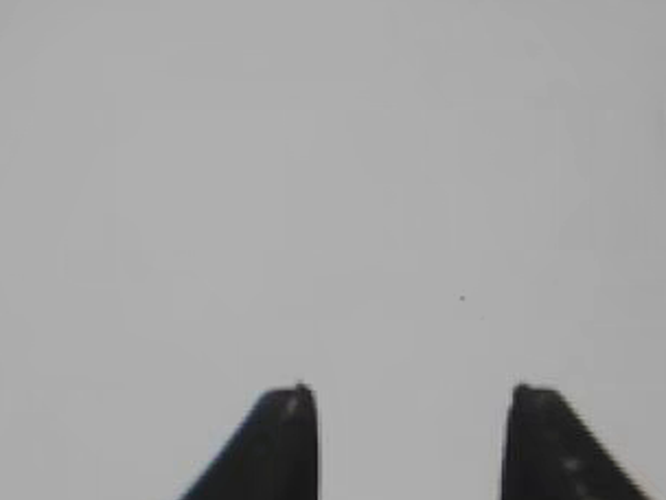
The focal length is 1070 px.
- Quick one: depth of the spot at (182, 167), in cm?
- 46.7 cm
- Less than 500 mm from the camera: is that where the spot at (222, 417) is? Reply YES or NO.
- YES
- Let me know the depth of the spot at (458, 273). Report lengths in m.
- 0.423 m
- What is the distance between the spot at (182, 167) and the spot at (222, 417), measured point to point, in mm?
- 128 mm
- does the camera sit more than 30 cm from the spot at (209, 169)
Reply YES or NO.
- YES
